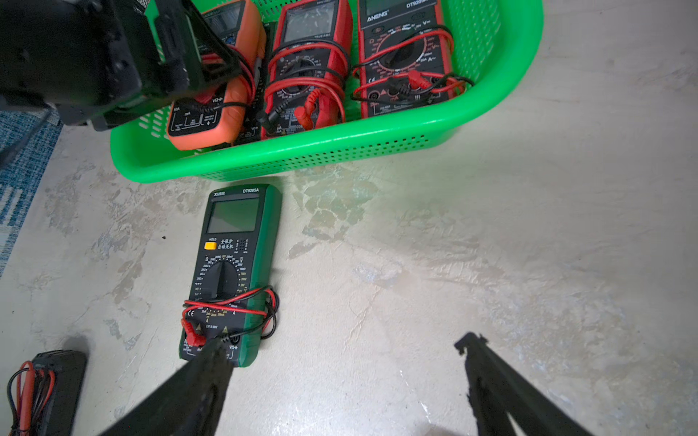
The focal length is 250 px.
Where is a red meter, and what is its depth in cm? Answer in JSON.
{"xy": [309, 58], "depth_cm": 24.6}
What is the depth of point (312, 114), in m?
0.23
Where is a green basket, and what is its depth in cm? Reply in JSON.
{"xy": [495, 28], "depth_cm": 17.2}
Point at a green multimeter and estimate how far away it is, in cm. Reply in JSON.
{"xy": [243, 209], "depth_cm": 26.9}
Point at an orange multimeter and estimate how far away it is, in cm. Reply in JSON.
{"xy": [204, 123], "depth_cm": 23.7}
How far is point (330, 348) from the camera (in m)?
0.23
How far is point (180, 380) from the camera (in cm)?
7.3
